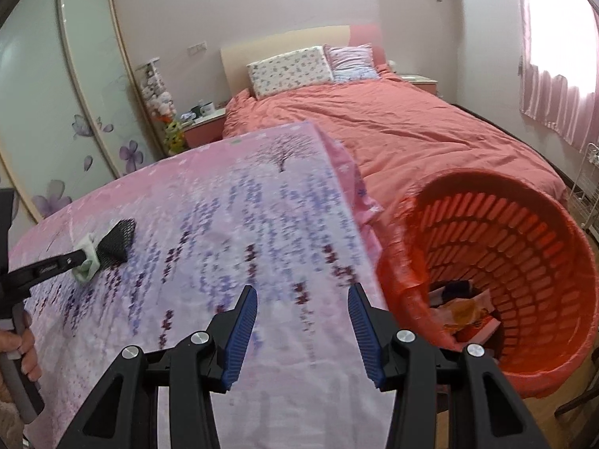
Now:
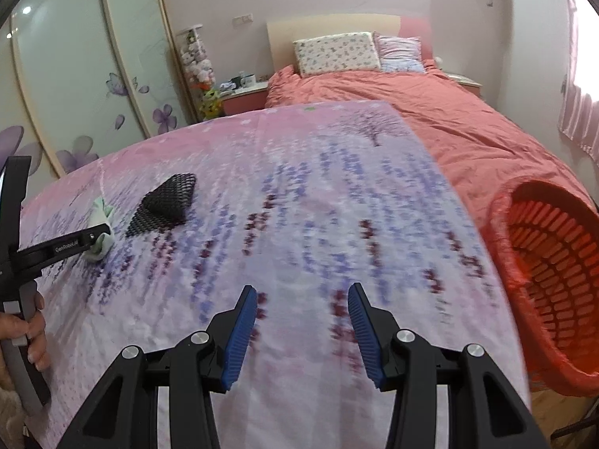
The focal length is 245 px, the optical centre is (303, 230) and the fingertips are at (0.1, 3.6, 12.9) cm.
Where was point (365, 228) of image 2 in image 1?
[249, 252]
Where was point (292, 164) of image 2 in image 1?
[206, 201]
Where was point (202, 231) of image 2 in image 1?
[137, 266]
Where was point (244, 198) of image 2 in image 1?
[167, 236]
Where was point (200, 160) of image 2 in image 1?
[143, 204]
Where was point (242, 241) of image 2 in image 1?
[162, 272]
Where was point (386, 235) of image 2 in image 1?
[266, 256]
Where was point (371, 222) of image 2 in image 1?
[255, 246]
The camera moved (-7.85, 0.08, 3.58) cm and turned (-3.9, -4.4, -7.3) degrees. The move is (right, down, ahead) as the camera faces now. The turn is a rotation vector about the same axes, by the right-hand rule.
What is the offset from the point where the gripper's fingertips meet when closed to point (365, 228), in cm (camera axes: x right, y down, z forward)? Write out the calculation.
Same point in image 1: (249, 252)
Lens distortion: small
Corrected for the turn = (249, 252) rotated by (3.9, 4.4, 7.3) degrees = (267, 229)
Shift in x = 267 - 365 = -98 px
Pixels from centre = 267 - 303 = -36 px
Depth = (focal length · move right - pixels from centre · move ahead) / shift = (245 · (-7.85) - (-36) · 3.58) / (-98) = (-1923.25 - (-128.88)) / (-98) = -1794.37 / (-98) = 18.3 cm
Right of the camera = (x - centre x) · depth / focal length = (365 - 303) · 18.3 / 245 = 4.6 cm
Down from the camera = (y - centre y) · depth / focal length = (228 - 230) · 18.3 / 245 = -0.1 cm
Offset = (right, down, depth) - fingertips = (4.6, -0.1, 18.3) - (0.1, 3.6, 12.9) = (4.5, -3.7, 5.4) cm
Between the fingers? no
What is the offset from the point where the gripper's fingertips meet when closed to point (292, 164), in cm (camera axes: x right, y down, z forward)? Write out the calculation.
Same point in image 1: (206, 201)
Lens distortion: too large to triangulate
Depth ≈ 25.5 cm
Right of the camera ≈ -1.2 cm
Down from the camera ≈ -7.1 cm
Offset = (right, down, depth) - fingertips = (-1.2, -7.1, 25.5) - (0.1, 3.6, 12.9) = (-1.3, -10.7, 12.6) cm
Between the fingers? no
